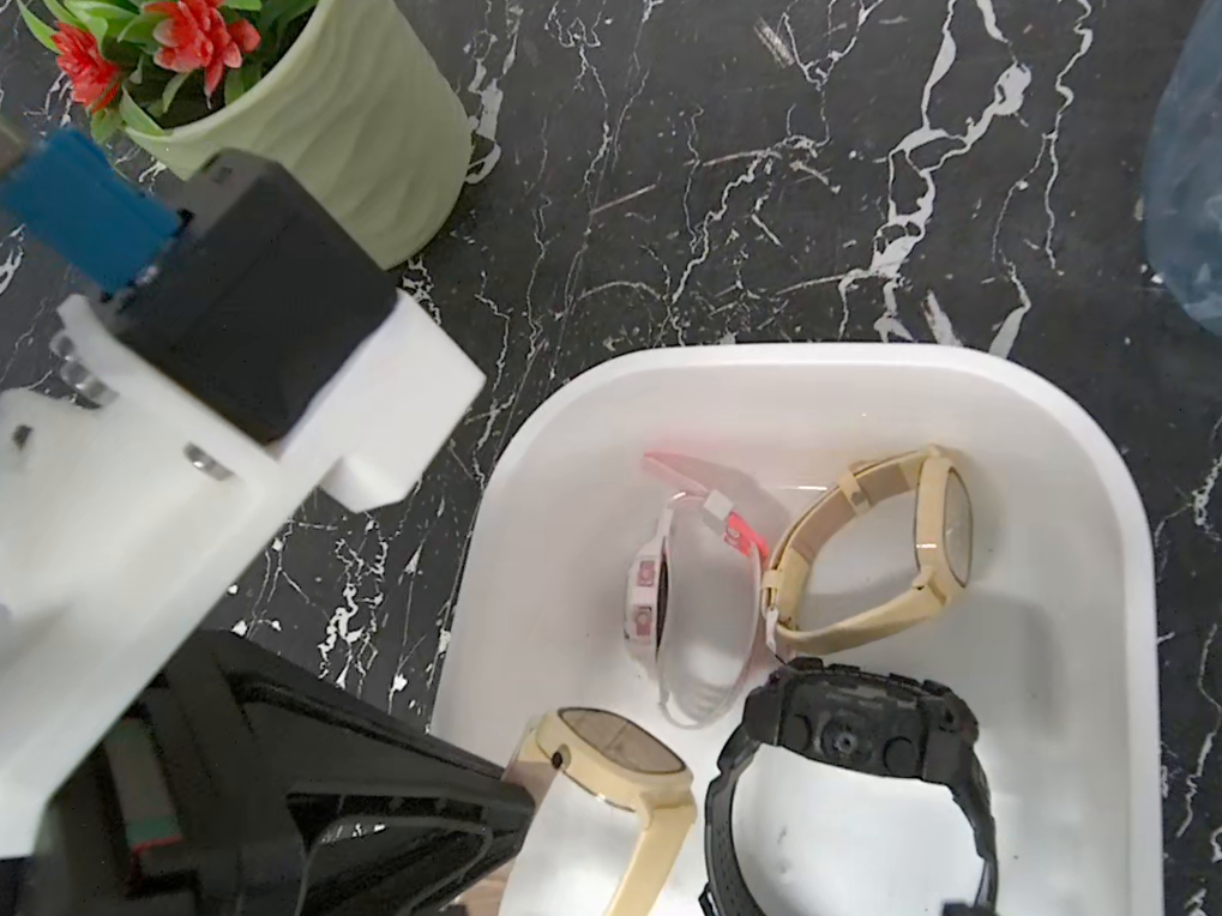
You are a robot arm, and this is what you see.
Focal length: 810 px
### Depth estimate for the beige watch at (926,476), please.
The range from the camera to the beige watch at (926,476) is 225 mm.

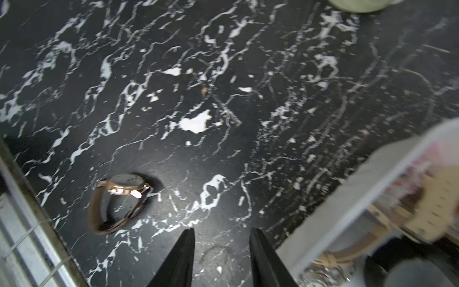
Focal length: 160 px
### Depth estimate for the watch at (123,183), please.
The range from the camera to the watch at (123,183) is 175 mm.

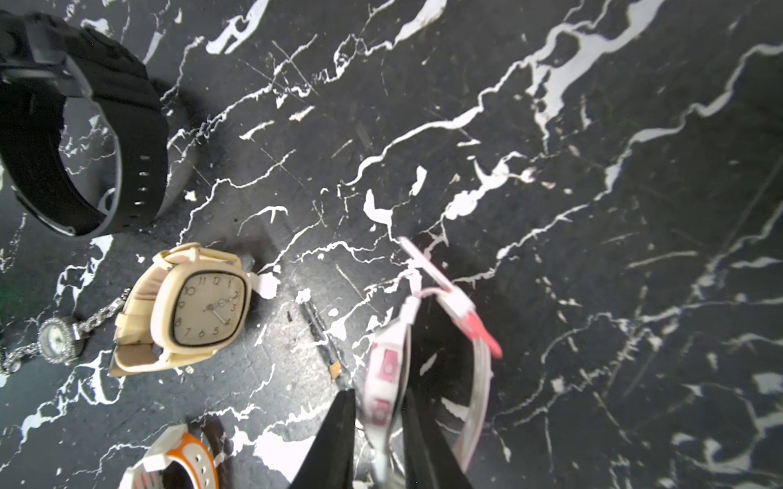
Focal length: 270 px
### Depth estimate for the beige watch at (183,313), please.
The range from the camera to the beige watch at (183,313) is 100 mm.

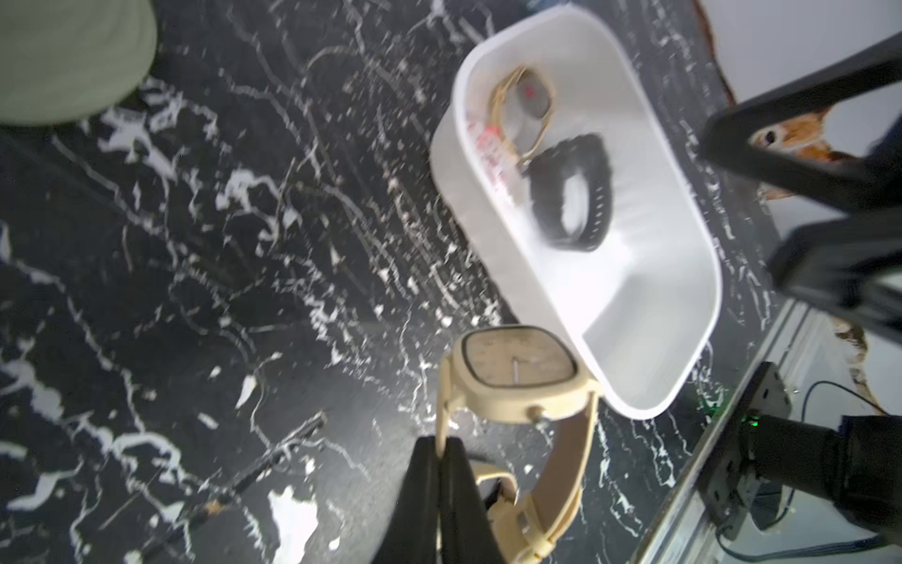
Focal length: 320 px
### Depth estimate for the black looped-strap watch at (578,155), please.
The range from the camera to the black looped-strap watch at (578,155) is 236 mm.

